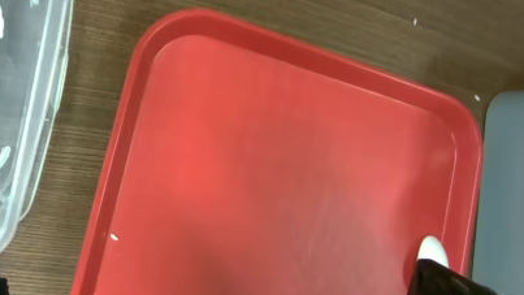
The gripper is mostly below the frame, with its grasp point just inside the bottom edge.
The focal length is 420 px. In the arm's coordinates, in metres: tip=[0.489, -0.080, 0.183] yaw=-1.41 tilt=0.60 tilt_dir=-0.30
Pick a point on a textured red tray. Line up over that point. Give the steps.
Textured red tray: pixel (294, 161)
Going straight down, the gripper lands at: (121, 203)
Error right in the image ≈ 0.125 m
Error up in the image ≈ 0.029 m
Image right, in the arm's axes = (cos(yaw), sin(yaw)) = (cos(-1.41), sin(-1.41)) = (0.160, -0.987)
Image up, in the arm's axes = (-sin(yaw), cos(yaw)) = (0.987, 0.160)
Move = error right × image right + error up × image up = 0.125 × (0.160, -0.987) + 0.029 × (0.987, 0.160) = (0.049, -0.119) m
Target = tip + move = (0.489, -0.080) + (0.049, -0.119) = (0.538, -0.199) m
Distance to move = √(0.049² + (-0.119)²) = 0.129 m
Lined up before moving (within 0.02 m)? 0.129 ≥ 0.02, so no
